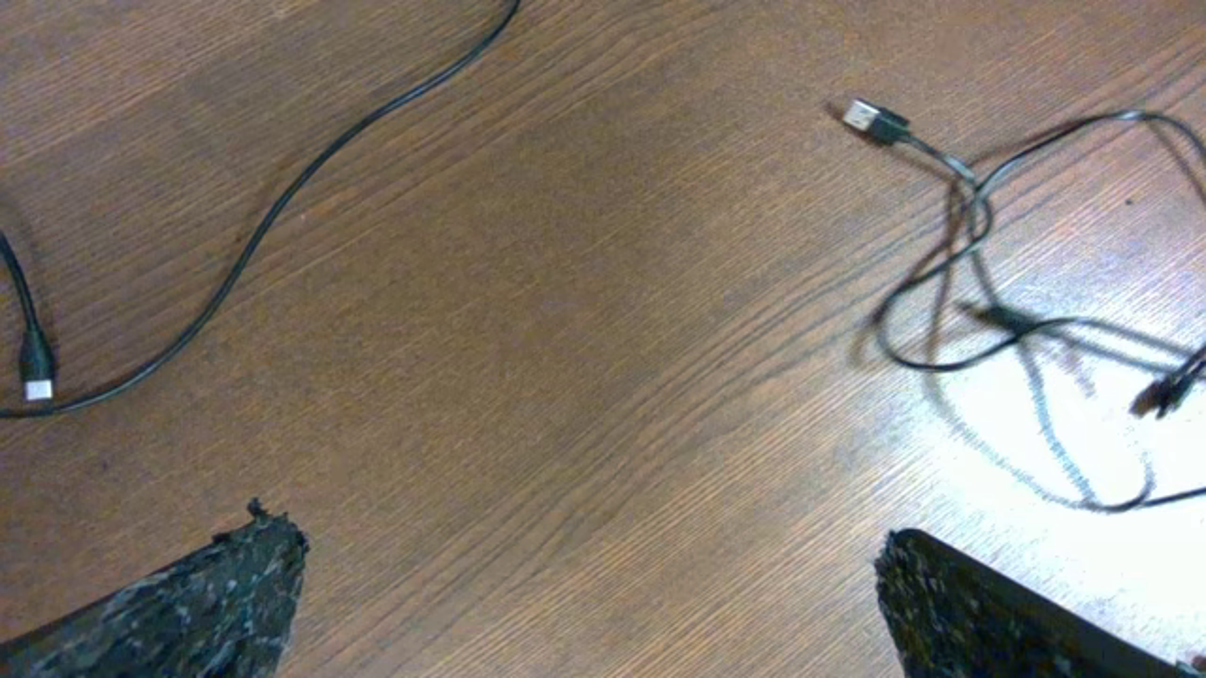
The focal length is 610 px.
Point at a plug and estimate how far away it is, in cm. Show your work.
Pixel: (886, 125)
Edge pixels: (849, 109), (905, 137)
Apparent size = √((905 - 849)² + (137 - 109)²) = 63 px
Actual size ≈ 3.2 cm
Distance = focal length × actual size / apparent size = 610 × 3.2 / 63 = 31.0 cm
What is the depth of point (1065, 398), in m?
0.31
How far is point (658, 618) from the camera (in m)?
0.28
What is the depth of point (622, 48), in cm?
29.7
